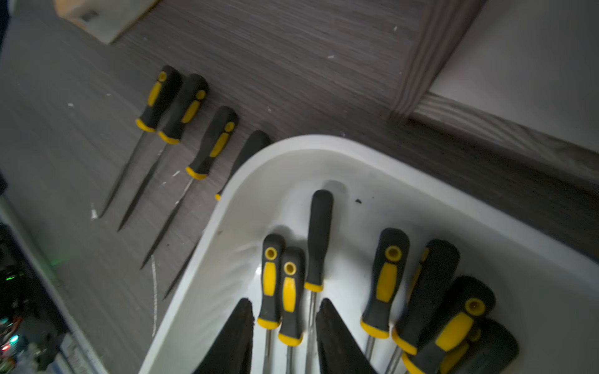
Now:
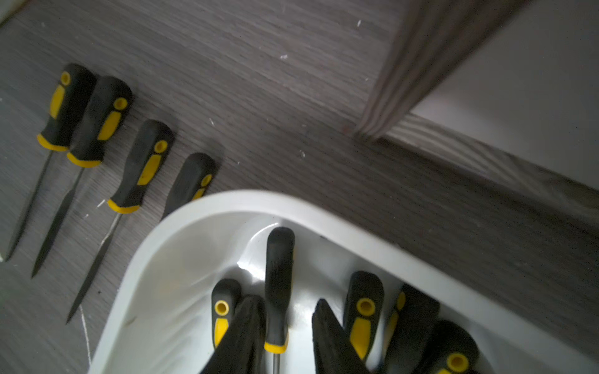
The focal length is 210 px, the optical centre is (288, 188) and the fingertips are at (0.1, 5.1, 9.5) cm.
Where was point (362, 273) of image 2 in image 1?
[391, 229]
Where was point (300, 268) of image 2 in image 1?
[335, 230]
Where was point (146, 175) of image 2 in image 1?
[216, 149]
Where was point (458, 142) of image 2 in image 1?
[478, 117]
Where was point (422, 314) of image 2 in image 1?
[444, 259]
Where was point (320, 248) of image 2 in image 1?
[354, 212]
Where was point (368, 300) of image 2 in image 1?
[395, 248]
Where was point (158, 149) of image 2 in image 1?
[227, 128]
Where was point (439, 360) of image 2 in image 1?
[457, 304]
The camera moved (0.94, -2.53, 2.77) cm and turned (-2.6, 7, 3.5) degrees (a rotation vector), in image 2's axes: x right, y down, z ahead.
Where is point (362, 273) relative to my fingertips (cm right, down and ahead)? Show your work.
Same point in image 1: (391, 229)
Lens distortion: small
With the camera's turn undone = (391, 229) rotated by (2.6, -7, -3.5) degrees = (362, 212)
Shift in y = 212 − 273 = -61 px
Pixels from centre = 212 − 188 = 24 px
Depth = (focal length × move down − pixels from centre × move ahead) / shift = (210 × (-2.53) − 24 × 2.77) / (-61) = (-531.3 − 66.48) / (-61) = -597.78 / (-61) = 9.8 cm
Right of the camera ≈ 3.5 cm
Down from the camera ≈ 3.7 cm
From the fingertips = (right, down, depth) − fingertips = (3.5, 3.7, 9.8) − (0.1, 5.1, 9.5) = (3.4, -1.4, 0.3) cm
Is that point where the fingertips would close? maybe
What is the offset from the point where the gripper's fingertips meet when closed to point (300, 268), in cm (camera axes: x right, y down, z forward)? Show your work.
Same point in image 1: (335, 230)
Lens distortion: small
With the camera's turn undone = (335, 230) rotated by (2.6, -7, -3.5) degrees = (311, 217)
Shift in y = 217 − 268 = -51 px
Pixels from centre = 217 − 188 = 29 px
Depth = (focal length × move down − pixels from centre × move ahead) / shift = (210 × (-2.53) − 29 × 2.77) / (-51) = (-531.3 − 80.33) / (-51) = -611.63 / (-51) = 12.0 cm
Right of the camera ≈ 0.7 cm
Down from the camera ≈ 4.3 cm
From the fingertips = (right, down, depth) − fingertips = (0.7, 4.3, 12.0) − (0.1, 5.1, 9.5) = (0.6, -0.8, 2.5) cm
Is that point where the fingertips would close? no
